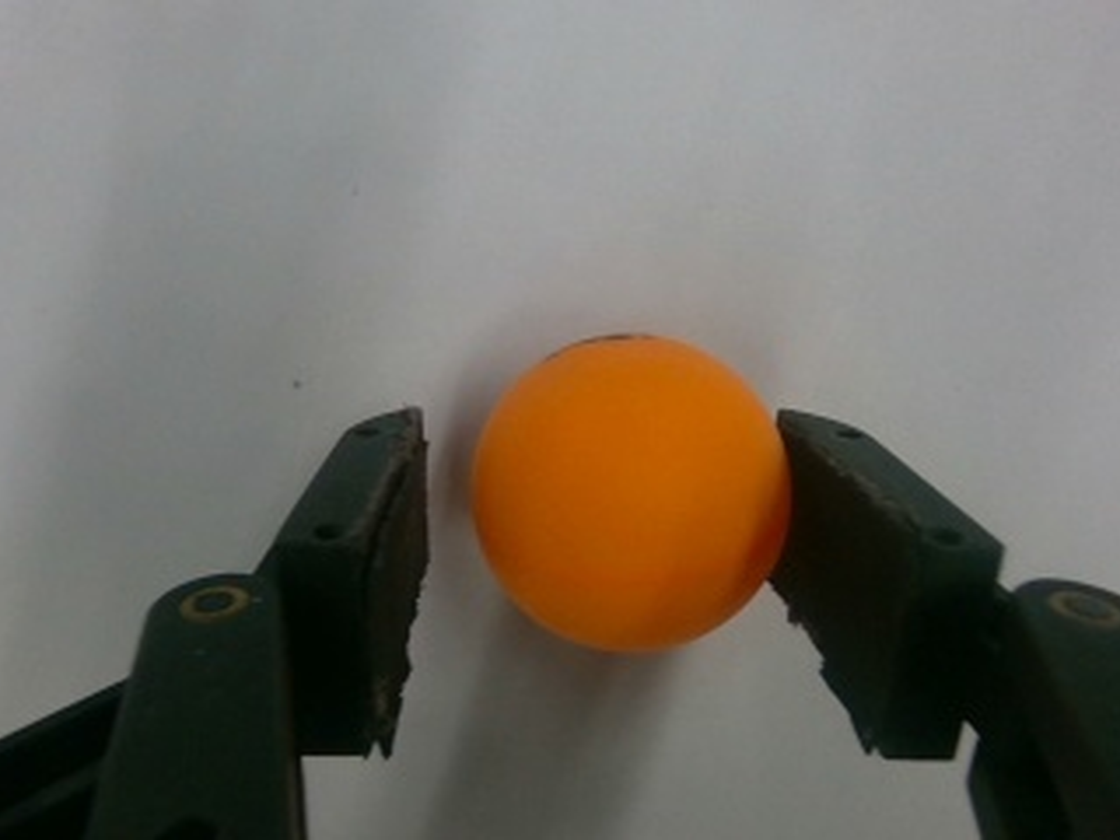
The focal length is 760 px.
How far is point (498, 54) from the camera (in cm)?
12.2
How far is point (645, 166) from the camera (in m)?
0.123
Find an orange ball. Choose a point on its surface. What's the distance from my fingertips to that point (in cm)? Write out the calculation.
Where the fingertips would meet: pixel (597, 471), depth: about 11.4 cm
Orange ball: pixel (631, 467), depth: about 7.9 cm
Forward = object depth - fingertip depth = 7.9 - 11.4 = -3.5 cm
Right of the fingertips: about 0.1 cm
Down from the fingertips: about -0.3 cm
Total distance = sqrt(forward^2 + right^2 + down^2) = sqrt((-3.5)^2 + 0.1^2 + (-0.3)^2) = 3.5 cm
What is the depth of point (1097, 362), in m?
0.124
